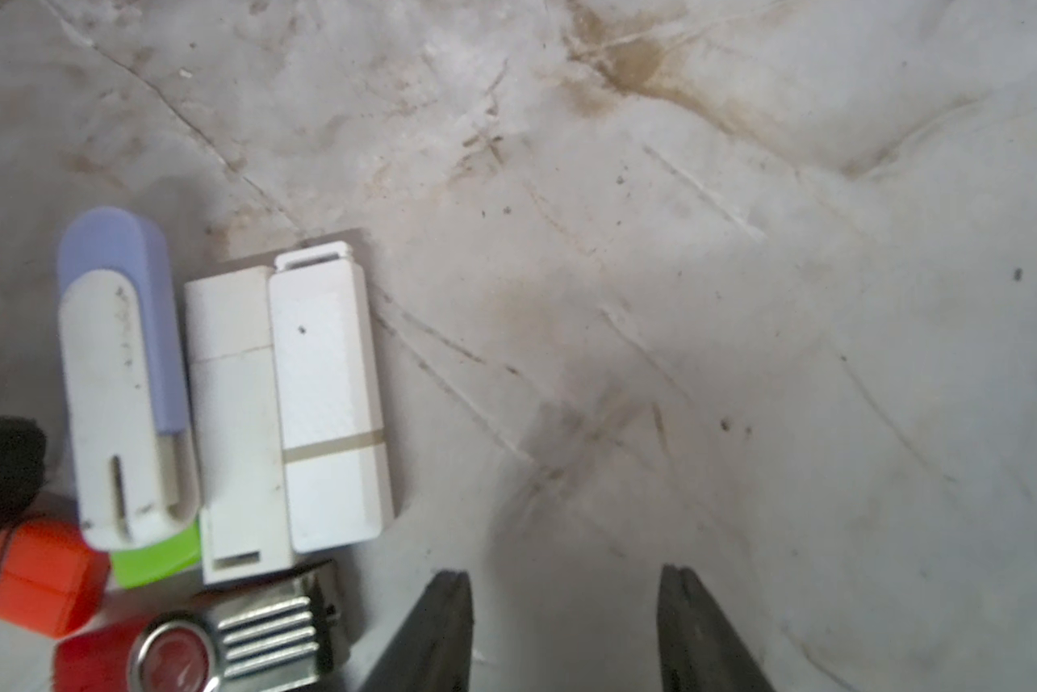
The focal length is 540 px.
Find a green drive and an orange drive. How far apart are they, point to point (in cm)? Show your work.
Green drive: pixel (156, 559), depth ≈ 10.4 cm
Orange drive: pixel (23, 572), depth ≈ 10.4 cm
Difference in the image plane ≈ 2.6 cm
Depth difference = 10.4 - 10.4 = 0.0 cm
Total distance = sqrt(difference in the image plane^2 + depth difference^2) = sqrt(2.6^2 + 0.0^2) = 2.6 cm
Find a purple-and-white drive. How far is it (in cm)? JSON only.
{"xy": [124, 378], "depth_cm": 10.0}
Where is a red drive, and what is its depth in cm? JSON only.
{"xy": [189, 664], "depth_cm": 9.9}
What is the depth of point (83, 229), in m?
0.11
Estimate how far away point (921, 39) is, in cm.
11.7
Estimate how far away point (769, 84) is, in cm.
11.8
